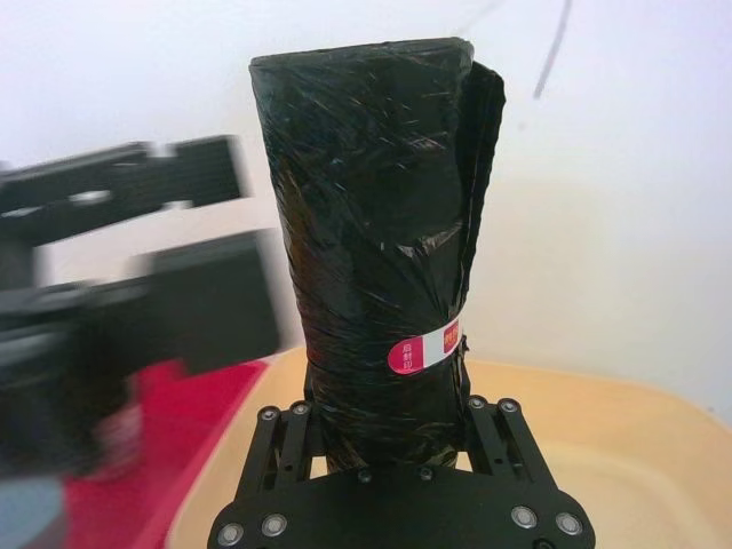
> what is distance of the surface at x=100, y=498 to the camera
about 12.4 in
> Work out how far the surface at x=208, y=490 is from the camera's viewpoint.
about 9.9 in
> Depth estimate for the upright garbage bag at pixel x=366, y=206, please.
about 3.5 in
> Need depth of the surface at x=356, y=395 from the camera.
about 4.8 in
> Report the depth value at the surface at x=531, y=18.
about 13.7 in
> Can you see whether the surface at x=673, y=327 or the surface at x=319, y=501 is farther from the camera?
the surface at x=673, y=327
> How far is the surface at x=571, y=39 from me, looking through this camera?
about 13.7 in
